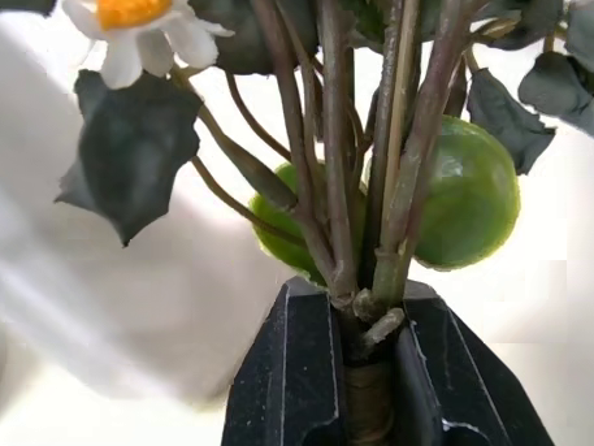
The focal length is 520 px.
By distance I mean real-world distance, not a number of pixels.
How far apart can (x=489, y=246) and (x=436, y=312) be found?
0.050 feet

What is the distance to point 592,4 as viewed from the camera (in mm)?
92

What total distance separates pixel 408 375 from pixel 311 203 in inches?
1.10

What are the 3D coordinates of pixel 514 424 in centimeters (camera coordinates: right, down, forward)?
(2.6, 2.5, 6.1)

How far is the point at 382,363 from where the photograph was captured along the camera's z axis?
0.256 feet

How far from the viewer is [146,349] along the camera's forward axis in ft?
0.56

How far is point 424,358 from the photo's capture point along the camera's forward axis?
0.226 feet

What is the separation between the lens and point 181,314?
0.17 meters

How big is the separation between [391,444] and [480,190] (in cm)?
4.2

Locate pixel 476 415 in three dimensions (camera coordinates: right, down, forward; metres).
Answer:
(0.022, 0.023, 0.061)

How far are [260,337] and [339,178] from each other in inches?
0.99

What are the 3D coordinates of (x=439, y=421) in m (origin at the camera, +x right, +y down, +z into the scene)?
(0.017, 0.024, 0.061)

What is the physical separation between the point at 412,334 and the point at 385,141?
1.11 inches

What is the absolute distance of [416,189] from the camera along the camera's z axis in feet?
0.24

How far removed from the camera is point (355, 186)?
0.248 ft

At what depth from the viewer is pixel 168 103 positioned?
0.252 ft

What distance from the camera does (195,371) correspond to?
0.19m
